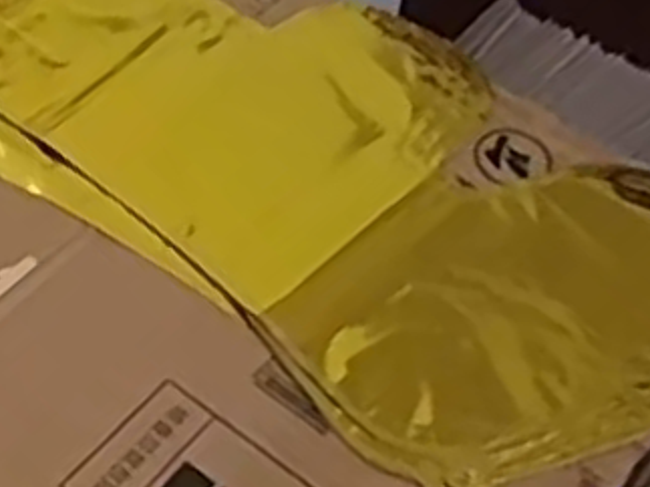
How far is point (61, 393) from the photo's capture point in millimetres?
528

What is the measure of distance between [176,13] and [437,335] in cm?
23.1

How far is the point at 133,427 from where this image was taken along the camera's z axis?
522mm

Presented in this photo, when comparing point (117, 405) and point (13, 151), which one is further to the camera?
point (13, 151)

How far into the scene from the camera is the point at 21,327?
0.542 meters

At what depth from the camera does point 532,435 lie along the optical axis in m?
0.547

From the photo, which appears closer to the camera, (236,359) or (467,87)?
(236,359)

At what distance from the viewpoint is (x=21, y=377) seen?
52.9 centimetres

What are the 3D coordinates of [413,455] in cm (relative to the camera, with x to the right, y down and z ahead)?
(3.6, 8.6, 52.9)

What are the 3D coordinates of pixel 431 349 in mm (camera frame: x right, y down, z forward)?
(45, 45, 558)

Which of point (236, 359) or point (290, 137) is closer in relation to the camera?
point (236, 359)

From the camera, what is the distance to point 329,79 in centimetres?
65.6

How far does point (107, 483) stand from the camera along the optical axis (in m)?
0.504

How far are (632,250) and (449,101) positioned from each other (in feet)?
0.402

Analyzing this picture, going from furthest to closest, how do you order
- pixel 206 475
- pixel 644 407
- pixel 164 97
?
pixel 164 97
pixel 644 407
pixel 206 475

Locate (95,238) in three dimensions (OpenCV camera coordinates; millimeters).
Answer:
(-103, -2, 575)

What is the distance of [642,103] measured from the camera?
1070mm

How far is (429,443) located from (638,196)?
18.5cm

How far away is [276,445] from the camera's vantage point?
0.525 metres

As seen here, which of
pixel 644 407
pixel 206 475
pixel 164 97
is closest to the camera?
pixel 206 475

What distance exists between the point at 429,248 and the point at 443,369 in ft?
0.215

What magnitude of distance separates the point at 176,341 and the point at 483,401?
133 millimetres

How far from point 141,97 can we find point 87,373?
0.559 feet
